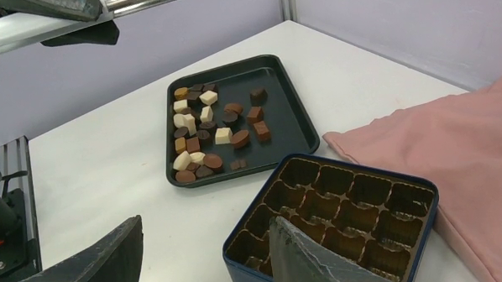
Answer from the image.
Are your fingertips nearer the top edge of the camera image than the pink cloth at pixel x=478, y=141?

No.

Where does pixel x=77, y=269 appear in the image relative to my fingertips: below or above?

Below.

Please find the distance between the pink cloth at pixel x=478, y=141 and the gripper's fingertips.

Roughly 0.443 meters.

